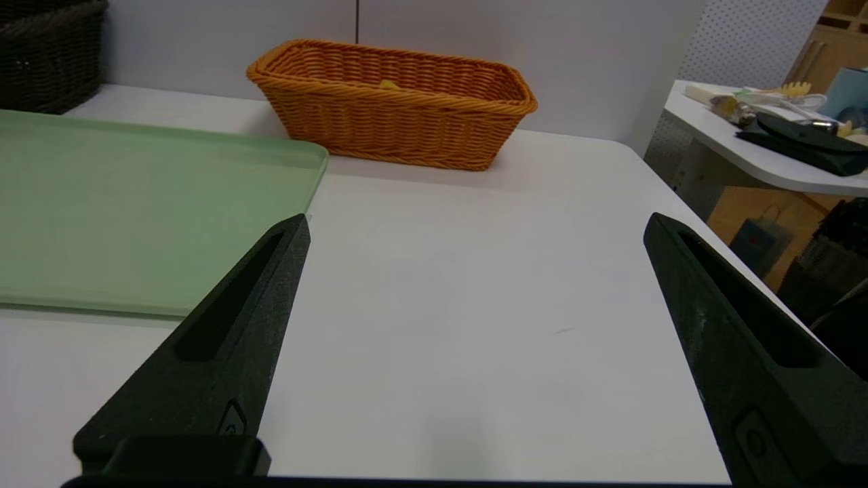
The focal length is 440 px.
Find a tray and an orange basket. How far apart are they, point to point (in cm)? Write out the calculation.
Tray: at (140, 204), depth ≈ 35.8 cm
Orange basket: at (396, 106), depth ≈ 42.5 cm
Gap across the image ≈ 22.8 cm
Depth gap = 42.5 − 35.8 = 6.7 cm
Total distance = √(gap across the image² + depth gap²) = √(22.8² + 6.7²) = 23.8 cm
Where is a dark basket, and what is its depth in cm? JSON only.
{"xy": [49, 38], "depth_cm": 44.2}
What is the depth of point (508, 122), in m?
0.438
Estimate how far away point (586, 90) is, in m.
0.603
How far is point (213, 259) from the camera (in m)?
0.314
